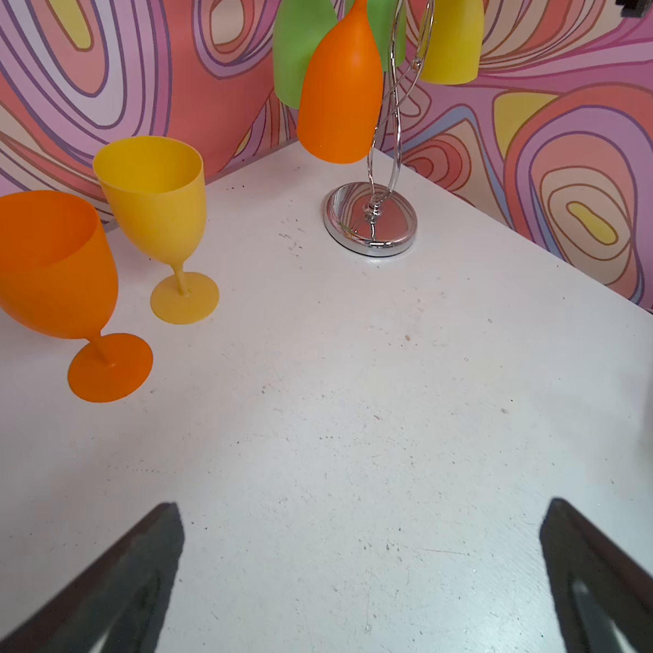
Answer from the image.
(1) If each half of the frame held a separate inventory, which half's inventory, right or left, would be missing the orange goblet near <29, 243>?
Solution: right
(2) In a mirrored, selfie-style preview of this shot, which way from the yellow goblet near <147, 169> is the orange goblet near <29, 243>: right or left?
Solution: right
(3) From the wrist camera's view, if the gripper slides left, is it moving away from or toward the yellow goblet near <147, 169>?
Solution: toward
